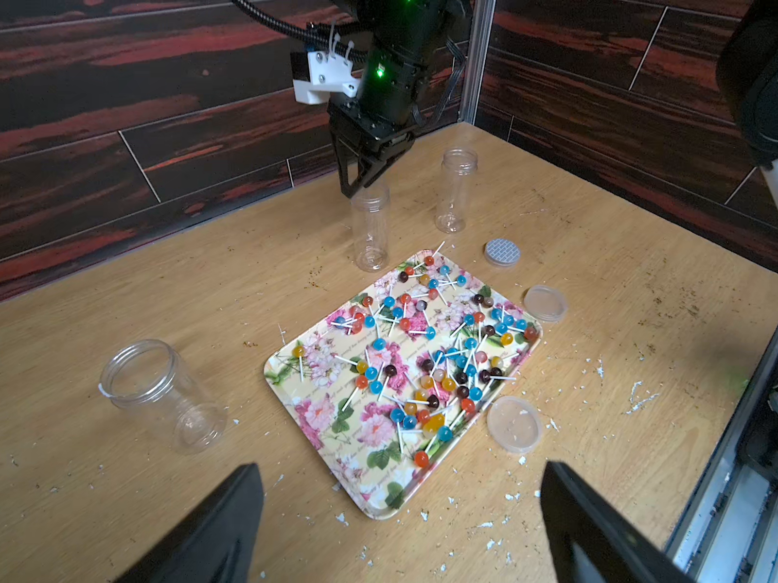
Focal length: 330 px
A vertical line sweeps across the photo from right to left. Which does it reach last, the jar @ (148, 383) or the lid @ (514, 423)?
the jar
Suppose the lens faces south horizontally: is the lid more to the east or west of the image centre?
west
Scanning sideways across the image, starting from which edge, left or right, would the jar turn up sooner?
left
